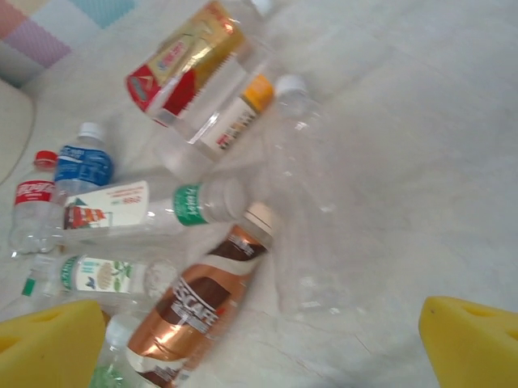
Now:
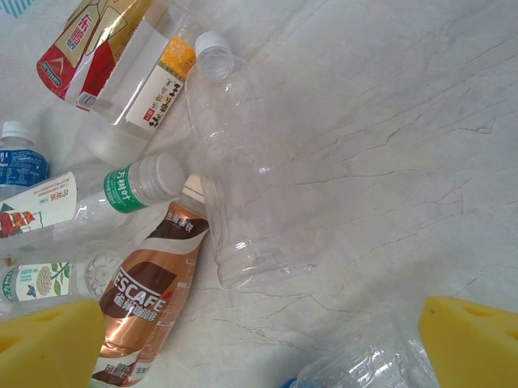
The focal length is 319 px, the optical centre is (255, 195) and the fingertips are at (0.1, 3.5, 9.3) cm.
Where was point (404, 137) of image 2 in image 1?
[467, 202]
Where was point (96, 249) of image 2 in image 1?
[154, 254]
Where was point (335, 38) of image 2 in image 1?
[409, 99]
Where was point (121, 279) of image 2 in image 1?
[180, 288]
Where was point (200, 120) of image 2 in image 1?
[275, 153]
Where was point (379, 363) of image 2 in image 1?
out of view
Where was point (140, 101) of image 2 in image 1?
[217, 126]
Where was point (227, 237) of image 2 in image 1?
[291, 268]
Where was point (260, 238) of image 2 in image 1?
[318, 274]
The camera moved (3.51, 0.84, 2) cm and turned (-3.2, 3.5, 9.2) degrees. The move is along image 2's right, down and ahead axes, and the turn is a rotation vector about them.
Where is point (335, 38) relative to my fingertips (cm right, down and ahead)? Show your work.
Same point in image 1: (409, 99)
Lens distortion: small
Without the rotation = (409, 99) rotated by (3.2, -3.5, -9.2) degrees = (370, 60)
Parallax in x = 370 − 335 = 35 px
Pixels from centre = 370 − 255 = 115 px
Depth = (focal length × move right − pixels from centre × move ahead) / parallax = (319 × 3.51 − 115 × 2) / 35 = (1119.69 − 230) / 35 = 889.69 / 35 = 25.4 cm
Right of the camera ≈ 6.5 cm
Down from the camera ≈ -12.6 cm
From the fingertips = (right, down, depth) − fingertips = (6.5, -12.6, 25.4) − (0.1, 3.5, 9.3) = (6.4, -16.1, 16.1) cm
Between the fingers? no
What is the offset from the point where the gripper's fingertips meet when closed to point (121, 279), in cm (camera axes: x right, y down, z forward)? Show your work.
Same point in image 1: (180, 288)
Lens distortion: small
Without the rotation = (180, 288) rotated by (3.2, -3.5, -9.2) degrees = (175, 283)
Parallax in x = 175 − 121 = 54 px
Pixels from centre = 175 − 255 = -80 px
Depth = (focal length × move right − pixels from centre × move ahead) / parallax = (319 × 3.51 − (-80) × 2) / 54 = (1119.69 − (-160)) / 54 = 1279.69 / 54 = 23.7 cm
Right of the camera = (x − centre x) × depth / focal length = (121 − 255) × 23.7 / 319 = -10.0 cm
Down from the camera = (y − centre y) × depth / focal length = (279 − 195) × 23.7 / 319 = 6.2 cm
From the fingertips = (right, down, depth) − fingertips = (-10.0, 6.2, 23.7) − (0.1, 3.5, 9.3) = (-10.1, 2.7, 14.4) cm
Between the fingers? no
